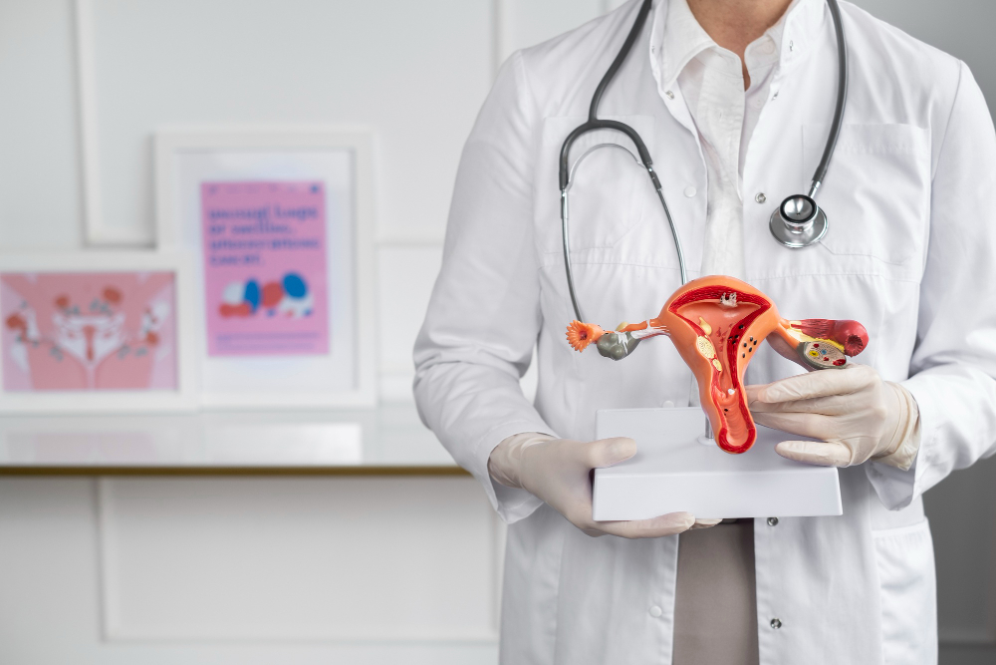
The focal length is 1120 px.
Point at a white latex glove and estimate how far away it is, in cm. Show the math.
Position in the image: (574, 482)
Endpoints: (498, 446), (709, 525)
Apparent size = sqrt((709 - 498)^2 + (525 - 446)^2) = 225 px
True size ≈ 16.9 cm
Depth = focal length * true size / apparent size = 1120 * 16.9 / 225 = 84.1 cm
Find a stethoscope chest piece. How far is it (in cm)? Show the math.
Position in the image: (798, 221)
Endpoints: (768, 225), (826, 218)
Apparent size = sqrt((826 - 768)^2 + (225 - 218)^2) = 58 px
True size ≈ 4.6 cm
Depth = focal length * true size / apparent size = 1120 * 4.6 / 58 = 88.8 cm
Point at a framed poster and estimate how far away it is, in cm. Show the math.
Position in the image: (275, 260)
Endpoints: (241, 131), (311, 406)
Apparent size = sqrt((311 - 241)^2 + (406 - 131)^2) = 284 px
True size ≈ 42.3 cm
Depth = focal length * true size / apparent size = 1120 * 42.3 / 284 = 166.8 cm
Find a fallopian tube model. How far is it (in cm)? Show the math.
Position in the image: (728, 345)
Endpoints: (567, 336), (860, 351)
Apparent size = sqrt((860 - 567)^2 + (351 - 336)^2) = 293 px
True size ≈ 21.1 cm
Depth = focal length * true size / apparent size = 1120 * 21.1 / 293 = 80.7 cm
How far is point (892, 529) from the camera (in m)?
0.92
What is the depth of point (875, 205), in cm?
89.5
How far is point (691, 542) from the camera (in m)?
0.91
